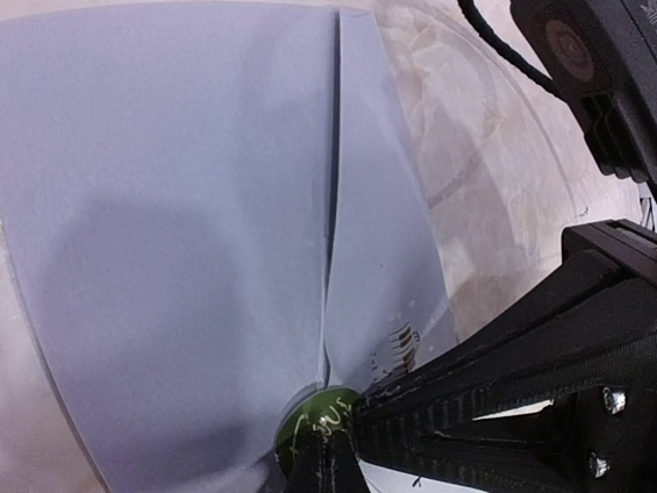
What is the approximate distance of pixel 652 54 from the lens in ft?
0.163

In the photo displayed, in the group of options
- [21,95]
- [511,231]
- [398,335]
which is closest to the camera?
[21,95]

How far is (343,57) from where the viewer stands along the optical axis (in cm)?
11.0

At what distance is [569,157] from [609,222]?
135mm

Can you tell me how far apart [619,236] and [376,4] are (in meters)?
0.107

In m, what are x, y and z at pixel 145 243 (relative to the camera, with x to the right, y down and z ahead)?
(-0.036, -0.001, 0.075)

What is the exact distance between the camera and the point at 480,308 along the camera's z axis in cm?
14.6

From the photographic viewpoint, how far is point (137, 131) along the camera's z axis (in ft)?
0.246

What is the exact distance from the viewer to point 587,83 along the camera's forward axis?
0.066m

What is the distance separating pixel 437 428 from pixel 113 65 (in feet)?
0.351

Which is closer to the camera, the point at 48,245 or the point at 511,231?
the point at 48,245

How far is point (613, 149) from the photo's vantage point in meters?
0.069

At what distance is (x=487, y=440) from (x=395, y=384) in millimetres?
30

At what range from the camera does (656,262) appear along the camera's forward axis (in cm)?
7.7

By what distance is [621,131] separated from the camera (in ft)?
0.204

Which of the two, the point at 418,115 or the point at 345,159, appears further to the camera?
the point at 418,115

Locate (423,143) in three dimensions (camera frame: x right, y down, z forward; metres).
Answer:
(0.031, -0.034, 0.130)

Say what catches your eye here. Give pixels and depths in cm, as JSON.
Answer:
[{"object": "small green round sticker", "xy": [312, 416], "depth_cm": 9.5}]
